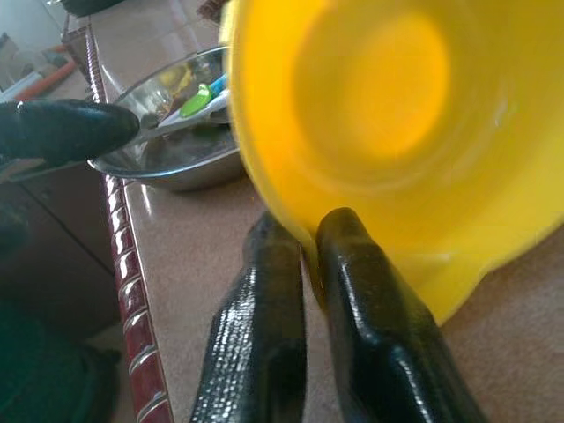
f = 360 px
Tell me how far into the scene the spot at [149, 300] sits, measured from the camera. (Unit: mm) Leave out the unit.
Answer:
151
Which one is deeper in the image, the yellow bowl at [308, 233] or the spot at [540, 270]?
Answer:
spot at [540, 270]
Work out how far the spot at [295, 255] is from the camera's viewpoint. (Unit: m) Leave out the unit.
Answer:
0.07
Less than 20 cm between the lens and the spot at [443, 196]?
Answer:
Yes
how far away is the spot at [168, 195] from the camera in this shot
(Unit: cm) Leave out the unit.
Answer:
19
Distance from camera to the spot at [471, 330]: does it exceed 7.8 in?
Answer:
No
